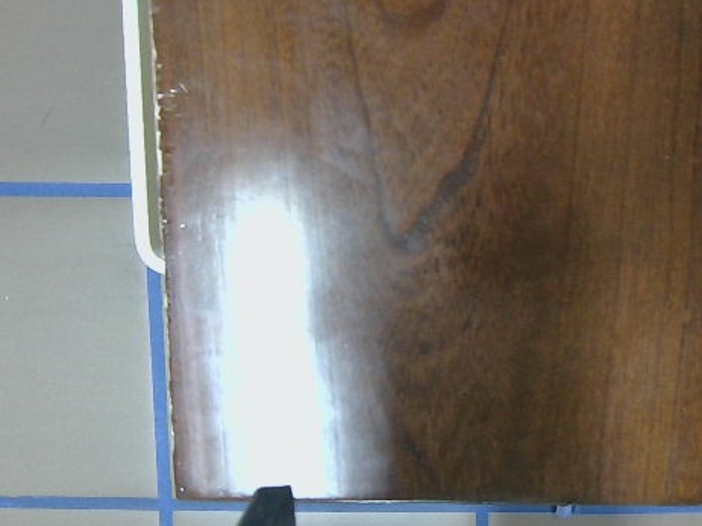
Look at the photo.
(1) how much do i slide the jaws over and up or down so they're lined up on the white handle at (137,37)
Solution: left 175 mm, up 141 mm
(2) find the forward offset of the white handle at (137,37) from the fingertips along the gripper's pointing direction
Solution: about 218 mm
